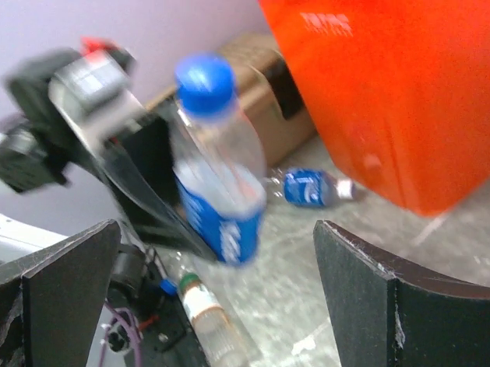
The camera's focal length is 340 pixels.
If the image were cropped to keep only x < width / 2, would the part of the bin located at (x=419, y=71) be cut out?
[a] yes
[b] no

a

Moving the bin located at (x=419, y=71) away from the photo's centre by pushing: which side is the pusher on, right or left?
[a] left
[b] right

a

